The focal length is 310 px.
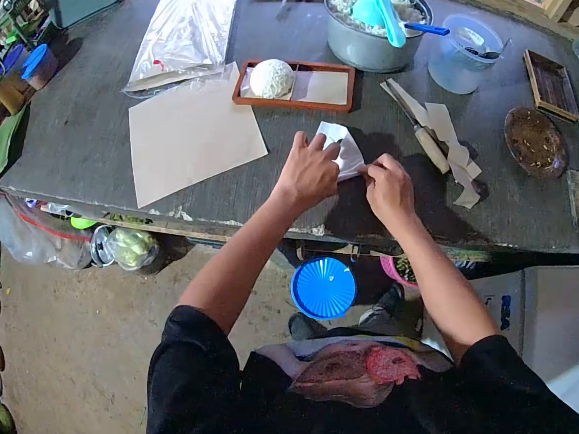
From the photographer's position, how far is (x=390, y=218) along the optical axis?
463 mm

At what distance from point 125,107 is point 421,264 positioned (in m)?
0.742

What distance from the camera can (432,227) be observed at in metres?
0.512

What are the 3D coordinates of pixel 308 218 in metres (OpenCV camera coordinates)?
(0.033, 0.003, 0.534)

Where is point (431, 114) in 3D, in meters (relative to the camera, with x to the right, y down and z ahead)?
(0.293, -0.217, 0.563)

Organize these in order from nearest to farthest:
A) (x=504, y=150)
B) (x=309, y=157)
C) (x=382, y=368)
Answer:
(x=382, y=368) < (x=309, y=157) < (x=504, y=150)

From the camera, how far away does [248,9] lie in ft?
2.323

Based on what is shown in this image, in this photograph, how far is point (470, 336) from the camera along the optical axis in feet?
1.111

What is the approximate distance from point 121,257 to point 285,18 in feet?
4.004

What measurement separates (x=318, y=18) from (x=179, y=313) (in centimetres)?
74.7

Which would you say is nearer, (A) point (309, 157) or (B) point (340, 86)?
(A) point (309, 157)

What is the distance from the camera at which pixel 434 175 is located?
53.5 centimetres

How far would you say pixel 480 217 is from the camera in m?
0.509

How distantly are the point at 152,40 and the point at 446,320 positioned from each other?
3.065ft

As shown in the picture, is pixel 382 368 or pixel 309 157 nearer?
pixel 382 368

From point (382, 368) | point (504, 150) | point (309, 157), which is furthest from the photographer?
point (504, 150)

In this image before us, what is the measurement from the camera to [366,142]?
1.855ft

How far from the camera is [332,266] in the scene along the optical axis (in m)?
1.249

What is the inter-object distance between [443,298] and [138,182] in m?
0.608

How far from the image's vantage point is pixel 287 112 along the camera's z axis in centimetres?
60.1

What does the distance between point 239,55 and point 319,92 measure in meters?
0.231

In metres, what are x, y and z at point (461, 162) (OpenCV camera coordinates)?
(0.331, -0.105, 0.519)
